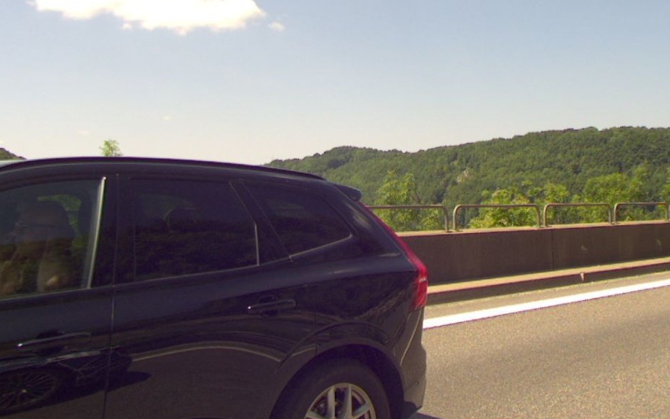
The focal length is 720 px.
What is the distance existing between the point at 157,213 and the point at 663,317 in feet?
24.6

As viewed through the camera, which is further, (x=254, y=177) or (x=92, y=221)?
(x=254, y=177)

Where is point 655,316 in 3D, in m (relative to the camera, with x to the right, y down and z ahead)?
(3.82, 1.23, 8.74)

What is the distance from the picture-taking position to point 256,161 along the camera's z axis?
345cm

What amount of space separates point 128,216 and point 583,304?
7903 mm

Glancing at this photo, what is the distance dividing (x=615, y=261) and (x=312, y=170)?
1141cm

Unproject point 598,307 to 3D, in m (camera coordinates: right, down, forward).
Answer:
(3.41, 1.22, 9.45)

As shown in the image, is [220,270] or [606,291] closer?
[220,270]

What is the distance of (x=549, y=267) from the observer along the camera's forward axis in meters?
12.5

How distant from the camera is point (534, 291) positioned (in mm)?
10660

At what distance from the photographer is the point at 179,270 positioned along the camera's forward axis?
13.8 feet

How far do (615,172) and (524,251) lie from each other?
24603mm

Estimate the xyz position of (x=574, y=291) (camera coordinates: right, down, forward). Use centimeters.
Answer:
(350, 115, 1067)

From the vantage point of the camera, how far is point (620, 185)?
33.5m

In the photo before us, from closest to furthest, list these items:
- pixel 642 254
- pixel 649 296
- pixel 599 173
pixel 649 296
pixel 642 254
pixel 599 173

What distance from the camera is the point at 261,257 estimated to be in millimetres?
3886

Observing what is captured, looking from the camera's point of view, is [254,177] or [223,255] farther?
[223,255]

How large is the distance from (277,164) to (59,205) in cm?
124

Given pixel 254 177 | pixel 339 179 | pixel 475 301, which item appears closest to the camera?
pixel 254 177

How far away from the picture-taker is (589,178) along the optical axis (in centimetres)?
3439

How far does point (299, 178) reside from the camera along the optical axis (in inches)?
144

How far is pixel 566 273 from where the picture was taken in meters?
11.8

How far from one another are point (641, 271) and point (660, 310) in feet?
13.9
